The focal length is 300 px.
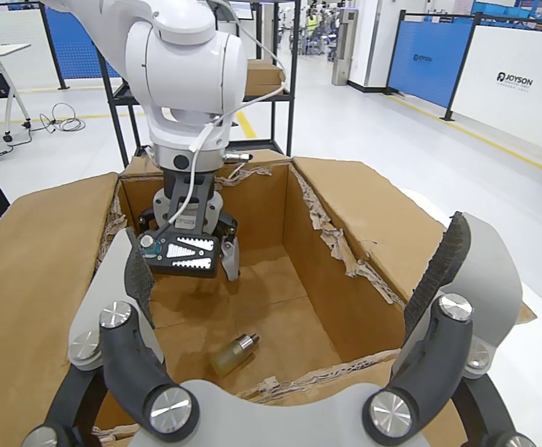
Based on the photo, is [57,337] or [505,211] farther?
[505,211]

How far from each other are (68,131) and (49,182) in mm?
828

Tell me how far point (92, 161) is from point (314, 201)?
81.91 inches

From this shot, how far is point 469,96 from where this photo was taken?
3032 millimetres

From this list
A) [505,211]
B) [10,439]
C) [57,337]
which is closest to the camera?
[10,439]

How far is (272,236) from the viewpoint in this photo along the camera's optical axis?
0.493 metres

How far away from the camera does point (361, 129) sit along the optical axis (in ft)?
9.455

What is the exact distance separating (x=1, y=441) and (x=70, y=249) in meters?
0.154

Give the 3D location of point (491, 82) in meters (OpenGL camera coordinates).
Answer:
(2.177, 1.397, -2.767)

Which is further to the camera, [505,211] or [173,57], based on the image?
[505,211]

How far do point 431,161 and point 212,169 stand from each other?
2.470 meters

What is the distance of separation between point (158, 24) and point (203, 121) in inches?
3.51

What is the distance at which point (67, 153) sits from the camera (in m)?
2.100

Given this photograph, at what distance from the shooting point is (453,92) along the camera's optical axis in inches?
126.47

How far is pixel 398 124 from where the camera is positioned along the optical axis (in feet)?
9.974

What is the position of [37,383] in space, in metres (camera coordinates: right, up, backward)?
(-0.140, -0.096, -0.187)

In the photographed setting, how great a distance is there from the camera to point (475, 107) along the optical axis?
9.827 ft

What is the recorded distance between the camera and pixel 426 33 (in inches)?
134.65

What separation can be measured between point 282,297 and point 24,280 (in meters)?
0.280

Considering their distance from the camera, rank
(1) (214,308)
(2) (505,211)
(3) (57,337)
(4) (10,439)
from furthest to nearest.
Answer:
(2) (505,211) → (1) (214,308) → (3) (57,337) → (4) (10,439)

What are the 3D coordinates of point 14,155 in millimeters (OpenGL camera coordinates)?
(-1707, 437, -2039)

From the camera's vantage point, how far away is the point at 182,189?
0.314 metres

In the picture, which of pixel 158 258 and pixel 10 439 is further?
pixel 158 258
